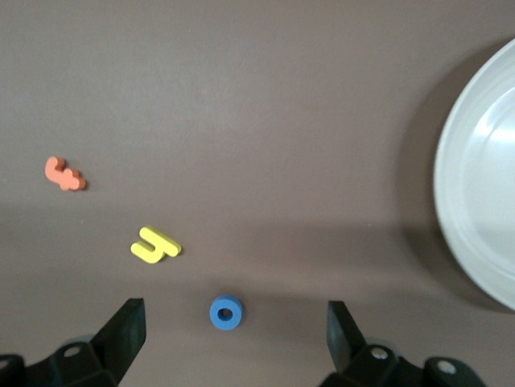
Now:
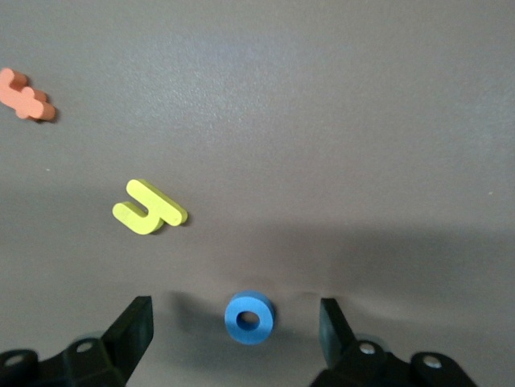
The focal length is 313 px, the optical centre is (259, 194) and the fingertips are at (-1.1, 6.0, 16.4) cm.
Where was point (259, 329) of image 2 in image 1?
[232, 320]
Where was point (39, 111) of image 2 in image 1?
[76, 184]
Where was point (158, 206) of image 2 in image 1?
[162, 244]
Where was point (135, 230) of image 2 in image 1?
[146, 260]
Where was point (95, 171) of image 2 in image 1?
[116, 221]
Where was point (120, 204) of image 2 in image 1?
[135, 244]
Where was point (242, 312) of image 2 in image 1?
[221, 309]
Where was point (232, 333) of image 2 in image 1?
[215, 323]
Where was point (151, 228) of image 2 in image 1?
[157, 259]
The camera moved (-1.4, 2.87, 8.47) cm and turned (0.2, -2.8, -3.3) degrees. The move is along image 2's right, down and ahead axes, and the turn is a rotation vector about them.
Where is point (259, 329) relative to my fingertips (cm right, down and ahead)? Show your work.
Same point in image 1: (232, 320)
Lens distortion: small
With the camera's turn undone = (232, 320) rotated by (-0.2, 2.8, 3.3) degrees = (240, 319)
Disparity in x = 240 − 259 = -19 px
Pixels from centre = 240 − 259 = -19 px
Depth = (focal length × move right − pixels from centre × move ahead) ÷ disparity = (313 × (-1.4) − (-19) × 8.47) ÷ (-19) = (-438.2 − (-160.93)) ÷ (-19) = -277.27 ÷ (-19) = 14.6 cm
Right of the camera = (x − centre x) × depth ÷ focal length = (259 − 259) × 14.6 ÷ 313 = 0.0 cm
Down from the camera = (y − centre y) × depth ÷ focal length = (329 − 194) × 14.6 ÷ 313 = 6.3 cm
Offset = (right, down, depth) − fingertips = (0.0, 6.3, 14.6) − (-1.1, 6.0, 16.4) = (1.1, 0.3, -1.8) cm
If I closed now, would that point be between the fingertips? yes
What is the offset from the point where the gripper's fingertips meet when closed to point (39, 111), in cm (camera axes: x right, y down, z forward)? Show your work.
Same point in image 1: (76, 184)
Lens distortion: small
With the camera's turn undone = (76, 184) rotated by (-0.2, 2.8, 3.3) degrees = (97, 176)
Disparity in y = 176 − 111 = 65 px
Pixels from centre = 176 − 194 = -18 px
Depth = (focal length × move down − pixels from centre × move ahead) ÷ disparity = (313 × 2.87 − (-18) × 8.47) ÷ 65 = (898.31 − (-152.46)) ÷ 65 = 1050.77 ÷ 65 = 16.2 cm
Right of the camera ≈ -11.6 cm
Down from the camera ≈ -4.4 cm
Offset = (right, down, depth) − fingertips = (-11.6, -4.4, 16.2) − (-1.1, 6.0, 16.4) = (-10.5, -10.4, -0.2) cm
If I closed now, would that point be between the fingertips? no
